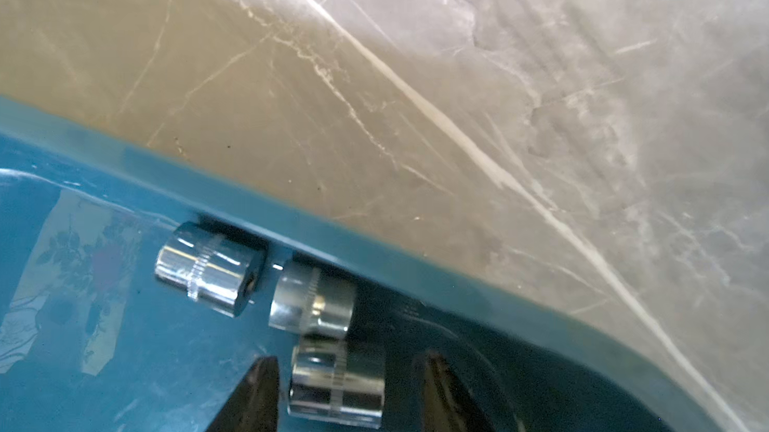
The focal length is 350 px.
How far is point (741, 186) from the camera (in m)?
0.120
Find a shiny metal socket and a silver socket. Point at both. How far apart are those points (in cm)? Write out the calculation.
Shiny metal socket: at (210, 267), depth: about 9.9 cm
Silver socket: at (314, 297), depth: about 9.8 cm
Offset across the image: about 3.0 cm
Depth offset = 9.9 - 9.8 = 0.1 cm
Total distance = sqrt(offset across the image^2 + depth offset^2) = sqrt(3.0^2 + 0.1^2) = 3.0 cm
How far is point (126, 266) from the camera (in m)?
0.118
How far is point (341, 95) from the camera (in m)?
0.127
